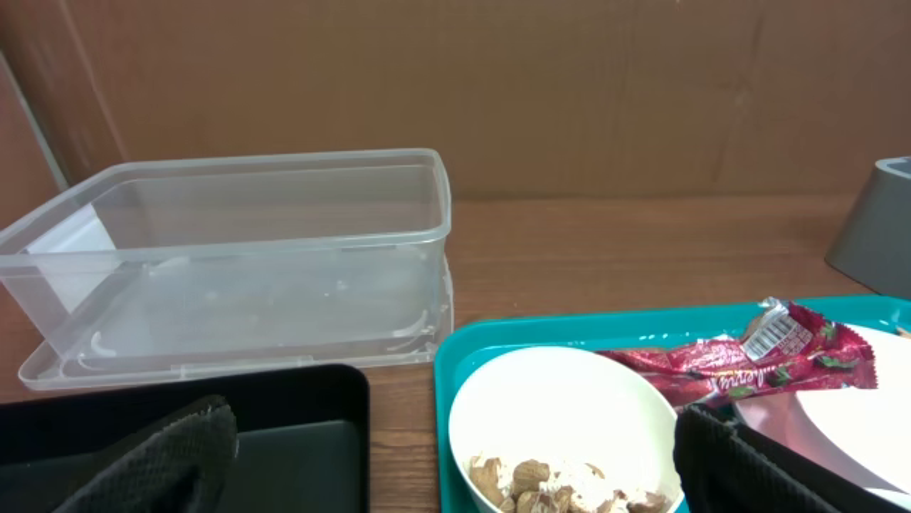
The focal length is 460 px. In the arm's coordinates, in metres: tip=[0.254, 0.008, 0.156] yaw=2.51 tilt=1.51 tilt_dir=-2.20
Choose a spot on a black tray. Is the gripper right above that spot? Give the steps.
Black tray: pixel (302, 406)
Going straight down, the gripper lands: below the image
Offset right in the image: about -0.099 m
Offset up in the image: about 0.142 m
Image right, in the arm's axes = (cos(yaw), sin(yaw)) = (cos(2.51), sin(2.51)) = (-0.807, 0.590)
Image up, in the arm's axes = (-sin(yaw), cos(yaw)) = (-0.590, -0.807)
Move = offset right * image right + offset up * image up = -0.099 * (-0.807, 0.590) + 0.142 * (-0.590, -0.807) = (-0.004, -0.173) m
New position = tip + move = (0.254, 0.008) + (-0.004, -0.173) = (0.250, -0.165) m
Length of the move = sqrt((-0.004)^2 + (-0.173)^2) = 0.173 m
Lined up (within 0.02 m)? 0.173 >= 0.02, so no
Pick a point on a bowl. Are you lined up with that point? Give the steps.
Bowl: pixel (551, 405)
Going straight down, the gripper lands: below the image
Offset right in the image: about 0.057 m
Offset up in the image: about 0.134 m
Image right, in the arm's axes = (cos(yaw), sin(yaw)) = (cos(2.51), sin(2.51)) = (-0.807, 0.590)
Image up, in the arm's axes = (-sin(yaw), cos(yaw)) = (-0.590, -0.807)
Move = offset right * image right + offset up * image up = 0.057 * (-0.807, 0.590) + 0.134 * (-0.590, -0.807) = (-0.125, -0.075) m
New position = tip + move = (0.254, 0.008) + (-0.125, -0.075) = (0.129, -0.067) m
Length of the move = sqrt((-0.125)^2 + (-0.075)^2) = 0.146 m
Lined up (within 0.02 m)? 0.146 >= 0.02, so no
